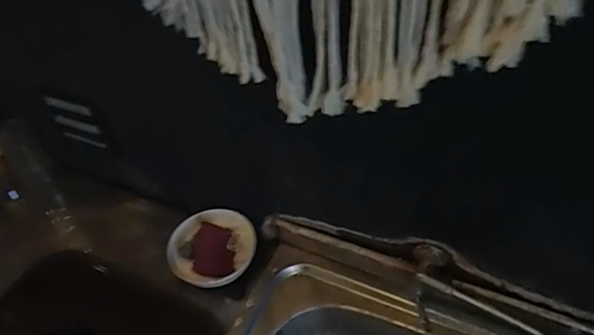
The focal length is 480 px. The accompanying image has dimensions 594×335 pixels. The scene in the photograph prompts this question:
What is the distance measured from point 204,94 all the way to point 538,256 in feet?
2.10

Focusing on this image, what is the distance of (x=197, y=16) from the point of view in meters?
0.50

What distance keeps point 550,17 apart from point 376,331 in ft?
2.09

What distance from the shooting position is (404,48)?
0.42 metres

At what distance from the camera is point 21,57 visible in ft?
2.55

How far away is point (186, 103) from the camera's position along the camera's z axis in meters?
0.94

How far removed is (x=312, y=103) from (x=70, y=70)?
50.0 cm

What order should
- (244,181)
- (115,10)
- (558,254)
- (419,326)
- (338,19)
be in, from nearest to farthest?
(338,19) → (558,254) → (115,10) → (419,326) → (244,181)

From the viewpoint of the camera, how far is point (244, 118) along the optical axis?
101.3cm

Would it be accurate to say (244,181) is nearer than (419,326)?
No

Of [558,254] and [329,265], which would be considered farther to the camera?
[329,265]

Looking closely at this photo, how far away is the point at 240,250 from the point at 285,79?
0.44 m

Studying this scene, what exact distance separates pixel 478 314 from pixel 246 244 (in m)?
0.40

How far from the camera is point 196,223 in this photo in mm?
849

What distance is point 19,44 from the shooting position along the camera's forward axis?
2.454 ft

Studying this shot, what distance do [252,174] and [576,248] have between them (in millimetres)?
734

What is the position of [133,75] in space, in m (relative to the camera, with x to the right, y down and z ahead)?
(-0.291, -0.162, 0.846)

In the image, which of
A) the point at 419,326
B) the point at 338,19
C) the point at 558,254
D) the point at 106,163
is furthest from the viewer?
the point at 106,163

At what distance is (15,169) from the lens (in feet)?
3.05

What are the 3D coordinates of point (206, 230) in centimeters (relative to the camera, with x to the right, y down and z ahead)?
(-16.0, 11.2, 84.5)

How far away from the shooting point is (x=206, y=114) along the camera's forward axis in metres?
0.98

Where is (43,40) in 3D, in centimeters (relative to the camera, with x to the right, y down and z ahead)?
(-38.8, -19.4, 73.0)

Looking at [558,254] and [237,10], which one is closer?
[237,10]
